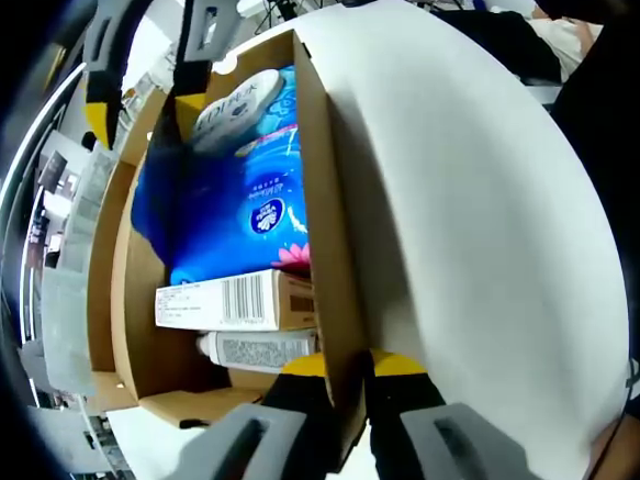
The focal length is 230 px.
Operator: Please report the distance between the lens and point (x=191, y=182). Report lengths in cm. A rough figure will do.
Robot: Approximately 17 cm.
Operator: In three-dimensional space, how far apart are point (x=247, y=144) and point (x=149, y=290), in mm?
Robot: Estimated: 138 mm.
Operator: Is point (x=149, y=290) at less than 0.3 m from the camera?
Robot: yep
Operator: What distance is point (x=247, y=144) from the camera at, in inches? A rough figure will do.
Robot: I'd estimate 6 in.
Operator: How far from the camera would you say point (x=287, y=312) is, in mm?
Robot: Maybe 108 mm.
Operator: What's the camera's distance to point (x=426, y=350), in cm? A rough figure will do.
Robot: Roughly 13 cm from the viewpoint.
